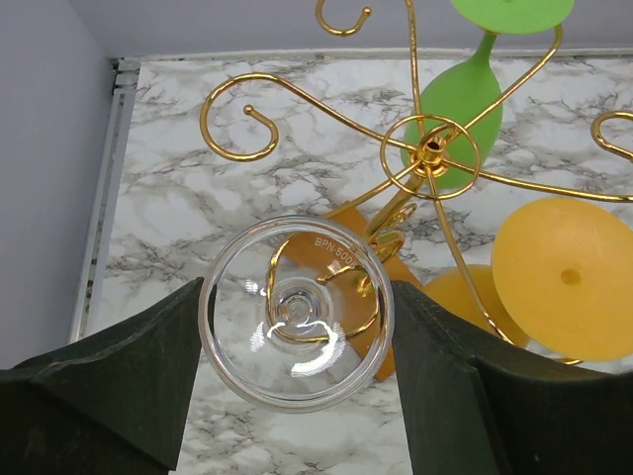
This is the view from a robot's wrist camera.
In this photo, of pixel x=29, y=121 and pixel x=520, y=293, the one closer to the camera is pixel x=520, y=293.
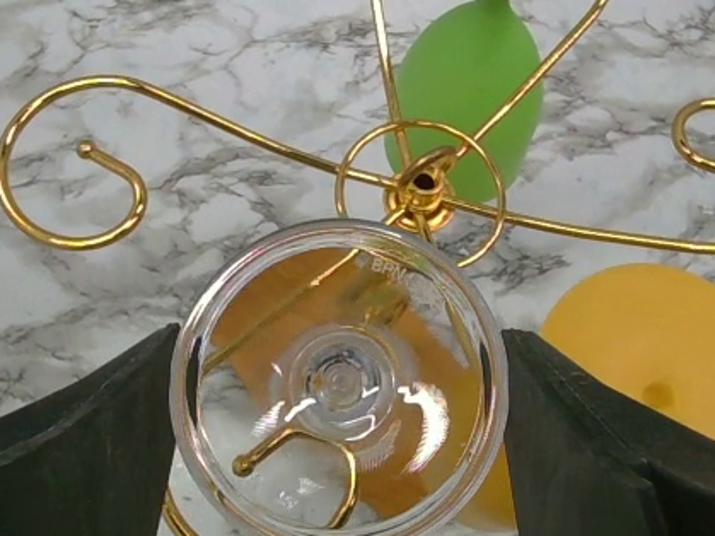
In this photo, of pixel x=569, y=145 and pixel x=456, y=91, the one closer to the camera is pixel x=456, y=91.
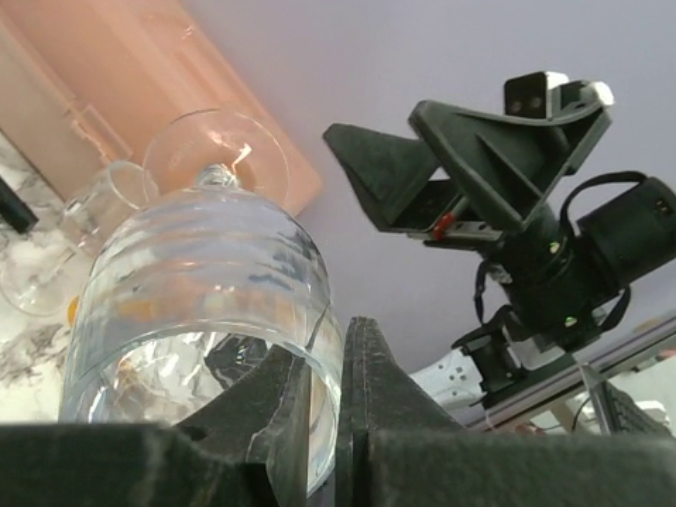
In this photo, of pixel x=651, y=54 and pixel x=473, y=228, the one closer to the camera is pixel x=473, y=228.
